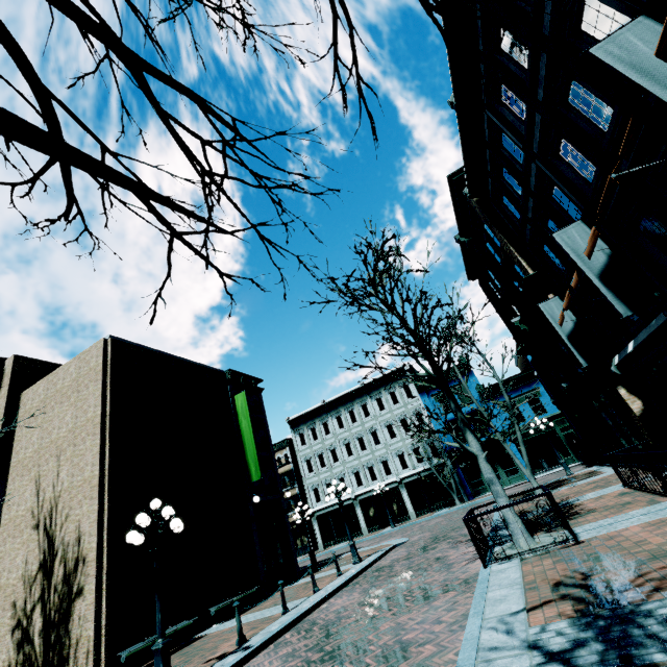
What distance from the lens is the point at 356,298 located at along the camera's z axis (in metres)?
10.9

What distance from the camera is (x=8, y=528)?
1327 cm

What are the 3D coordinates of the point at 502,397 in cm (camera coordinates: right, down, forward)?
(1527, 578, 3008)

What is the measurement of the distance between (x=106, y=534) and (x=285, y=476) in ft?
95.3

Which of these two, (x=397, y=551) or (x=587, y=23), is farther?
(x=397, y=551)

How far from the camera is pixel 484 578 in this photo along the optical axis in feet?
22.2

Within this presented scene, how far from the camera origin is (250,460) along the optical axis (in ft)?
59.8

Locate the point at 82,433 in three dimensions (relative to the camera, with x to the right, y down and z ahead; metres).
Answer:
(-9.89, 3.93, 13.16)

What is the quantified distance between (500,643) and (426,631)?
2047mm

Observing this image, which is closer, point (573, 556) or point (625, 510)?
point (573, 556)

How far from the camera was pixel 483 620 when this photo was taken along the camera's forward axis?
4.95 m

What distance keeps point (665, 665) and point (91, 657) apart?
13531 millimetres

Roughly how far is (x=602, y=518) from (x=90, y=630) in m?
14.6

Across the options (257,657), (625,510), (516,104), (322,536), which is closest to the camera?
(257,657)

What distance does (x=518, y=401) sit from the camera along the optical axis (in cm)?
2938

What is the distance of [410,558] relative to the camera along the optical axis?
1290cm

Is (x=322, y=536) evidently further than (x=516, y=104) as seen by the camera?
Yes

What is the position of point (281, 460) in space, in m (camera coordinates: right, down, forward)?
(-6.08, 14.93, 39.31)

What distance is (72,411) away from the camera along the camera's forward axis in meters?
14.0

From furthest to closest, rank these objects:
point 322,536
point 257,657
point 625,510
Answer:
point 322,536, point 625,510, point 257,657

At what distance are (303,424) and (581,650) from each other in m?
36.1

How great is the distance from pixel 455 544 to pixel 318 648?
752 cm

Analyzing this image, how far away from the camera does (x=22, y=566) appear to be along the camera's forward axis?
12.2 m
